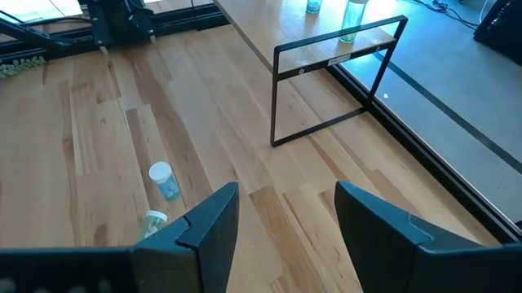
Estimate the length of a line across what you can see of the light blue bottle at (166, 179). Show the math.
Actual span ≈ 2.4 cm
Opposite edges: (157, 186), (173, 175)
Span in pixels = √((173 − 157)² + (186 − 175)²) = 19 px
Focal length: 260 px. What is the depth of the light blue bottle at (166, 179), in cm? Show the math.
Distance = focal length × actual span ÷ span in pixels = 260 × 2.4 ÷ 19 = 32.8 cm
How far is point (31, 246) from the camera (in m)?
0.329
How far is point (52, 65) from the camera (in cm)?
54.4
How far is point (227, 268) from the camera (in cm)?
8.6
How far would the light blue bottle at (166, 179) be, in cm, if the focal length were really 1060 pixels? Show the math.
Distance = focal length × actual span ÷ span in pixels = 1060 × 2.4 ÷ 19 = 133.9 cm
